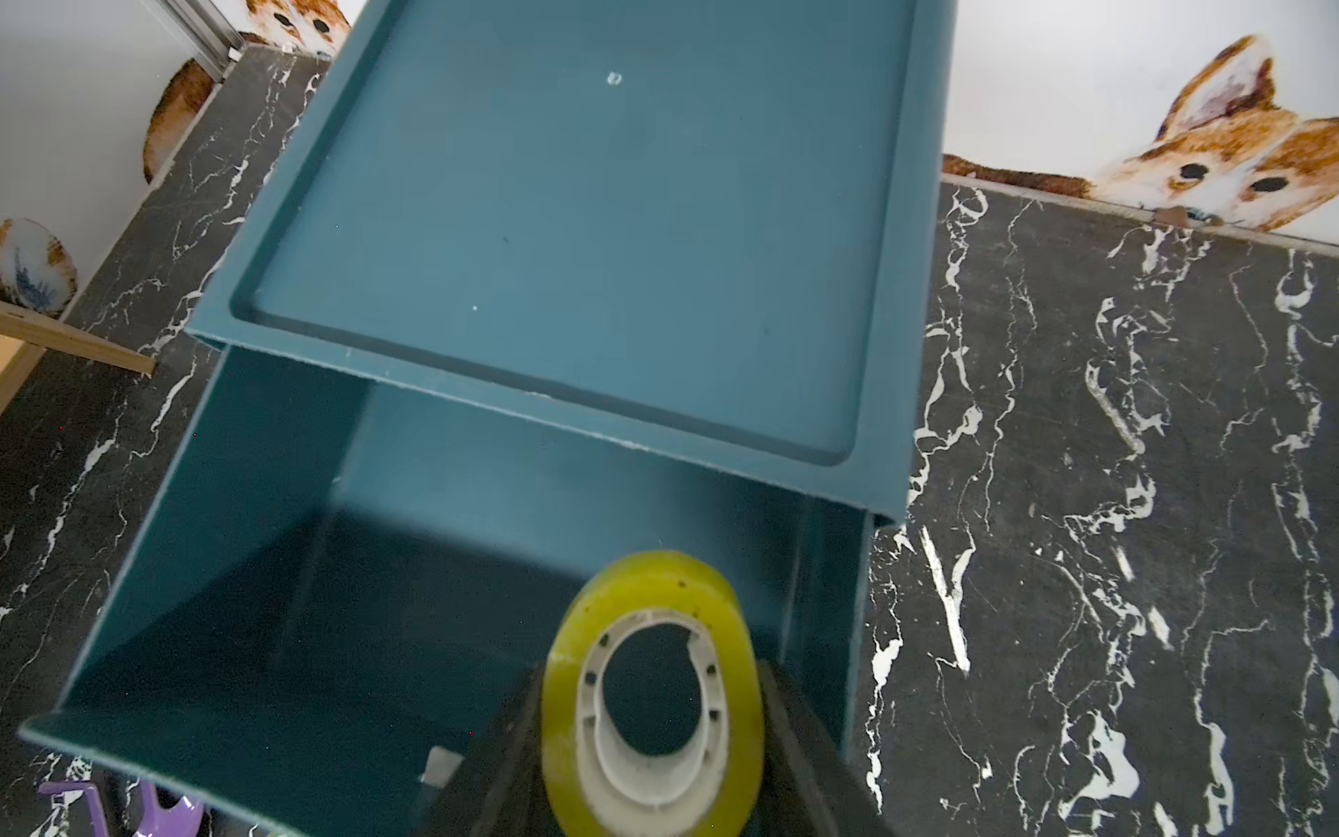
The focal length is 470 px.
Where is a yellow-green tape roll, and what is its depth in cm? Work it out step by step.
Pixel: (621, 792)
Edge pixels: (542, 694), (759, 694)
Apparent size = 759 - 542 = 217 px
Physical size ~ 3.8 cm
Distance from the camera = focal length * physical size / apparent size = 470 * 3.8 / 217 = 8.2 cm
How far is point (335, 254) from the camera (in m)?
0.134
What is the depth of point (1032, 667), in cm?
28.0
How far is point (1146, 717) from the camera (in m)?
0.269
